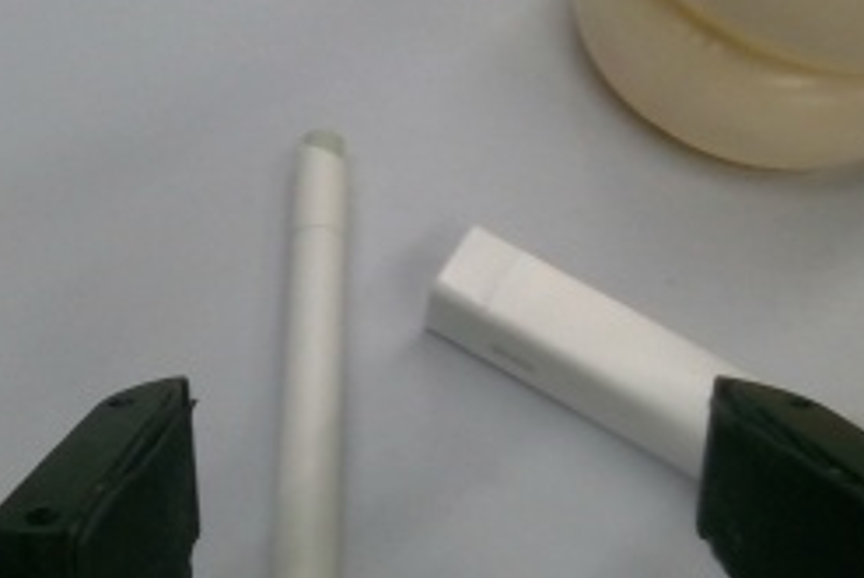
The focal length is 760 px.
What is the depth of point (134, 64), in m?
0.197
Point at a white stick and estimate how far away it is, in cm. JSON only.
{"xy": [313, 436], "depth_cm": 16.1}
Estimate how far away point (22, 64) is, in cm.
19.5
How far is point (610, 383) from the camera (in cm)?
15.1
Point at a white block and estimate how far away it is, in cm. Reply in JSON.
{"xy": [578, 348], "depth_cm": 15.2}
